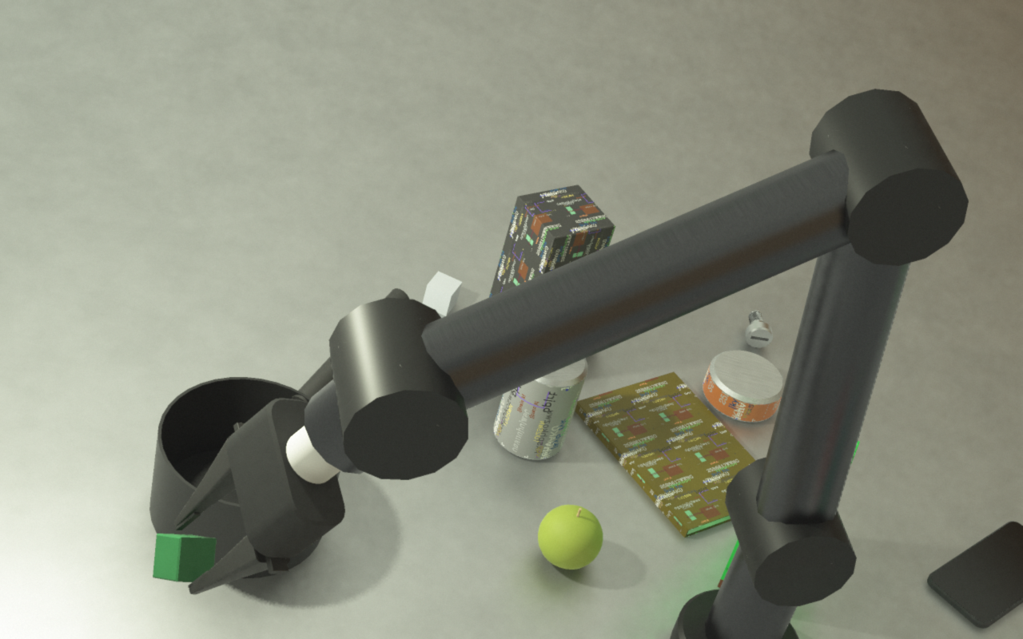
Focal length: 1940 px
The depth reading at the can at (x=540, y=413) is 6 ft.
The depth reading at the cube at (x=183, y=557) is 5 ft.
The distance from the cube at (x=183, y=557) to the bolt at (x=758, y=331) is 3 ft.
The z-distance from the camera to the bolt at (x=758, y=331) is 7 ft.
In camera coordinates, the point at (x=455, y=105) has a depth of 8 ft.
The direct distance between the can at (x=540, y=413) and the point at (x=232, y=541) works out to 1 ft.
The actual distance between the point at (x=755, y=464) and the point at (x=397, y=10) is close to 4 ft.
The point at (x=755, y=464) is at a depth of 6 ft.
